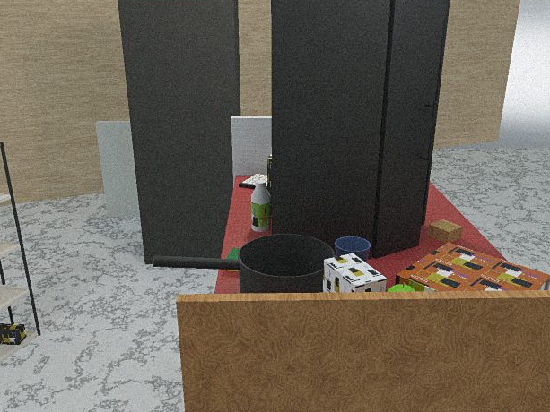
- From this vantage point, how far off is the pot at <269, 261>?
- approximately 1.14 meters
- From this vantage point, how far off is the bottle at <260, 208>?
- approximately 1.40 meters
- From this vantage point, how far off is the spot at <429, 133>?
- approximately 1.22 meters
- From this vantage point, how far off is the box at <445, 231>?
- approximately 1.34 meters
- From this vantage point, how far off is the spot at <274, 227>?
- approximately 1.29 meters
